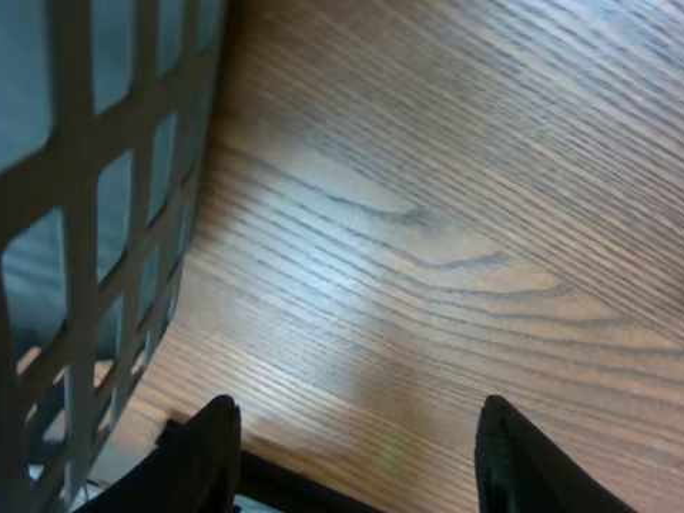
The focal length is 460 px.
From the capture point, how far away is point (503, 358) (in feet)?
0.72

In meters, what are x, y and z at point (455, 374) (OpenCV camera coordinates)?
(0.057, 0.060, 0.233)

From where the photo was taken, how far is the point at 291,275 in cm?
22.2

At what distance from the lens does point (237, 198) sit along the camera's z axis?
0.21 m

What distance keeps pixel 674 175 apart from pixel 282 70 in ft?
0.48

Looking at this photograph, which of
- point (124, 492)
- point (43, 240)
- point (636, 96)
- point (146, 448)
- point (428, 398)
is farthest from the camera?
point (146, 448)

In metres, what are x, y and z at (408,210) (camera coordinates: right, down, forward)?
(0.028, -0.019, 0.192)

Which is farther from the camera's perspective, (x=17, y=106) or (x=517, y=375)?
(x=517, y=375)

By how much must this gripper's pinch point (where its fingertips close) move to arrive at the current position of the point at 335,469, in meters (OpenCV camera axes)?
(-0.005, 0.103, 0.201)

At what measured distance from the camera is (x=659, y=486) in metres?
0.24

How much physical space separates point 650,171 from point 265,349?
0.19 m

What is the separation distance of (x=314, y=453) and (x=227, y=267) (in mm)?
141

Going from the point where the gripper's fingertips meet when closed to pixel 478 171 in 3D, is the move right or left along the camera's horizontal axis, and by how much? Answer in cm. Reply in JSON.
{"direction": "right", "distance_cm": 5.1}

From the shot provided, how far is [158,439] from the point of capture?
11.58 inches

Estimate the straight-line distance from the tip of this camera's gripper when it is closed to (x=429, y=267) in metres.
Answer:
0.12

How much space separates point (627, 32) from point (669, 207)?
0.217 ft

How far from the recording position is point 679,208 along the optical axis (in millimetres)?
168

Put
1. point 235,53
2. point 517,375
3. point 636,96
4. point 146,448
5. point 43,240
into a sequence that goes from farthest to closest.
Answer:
point 146,448, point 517,375, point 43,240, point 235,53, point 636,96

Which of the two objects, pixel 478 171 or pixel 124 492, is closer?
pixel 124 492

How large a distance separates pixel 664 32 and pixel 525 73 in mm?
42

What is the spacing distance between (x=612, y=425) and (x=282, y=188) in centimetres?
20.0

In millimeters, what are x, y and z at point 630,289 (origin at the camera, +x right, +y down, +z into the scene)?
(120, 14, 189)

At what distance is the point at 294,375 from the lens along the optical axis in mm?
258

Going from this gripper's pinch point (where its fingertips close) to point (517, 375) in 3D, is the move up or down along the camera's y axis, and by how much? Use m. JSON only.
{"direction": "down", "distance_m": 0.024}

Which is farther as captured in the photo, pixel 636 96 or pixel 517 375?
pixel 517 375

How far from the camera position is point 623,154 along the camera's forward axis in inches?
6.38

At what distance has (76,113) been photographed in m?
0.08
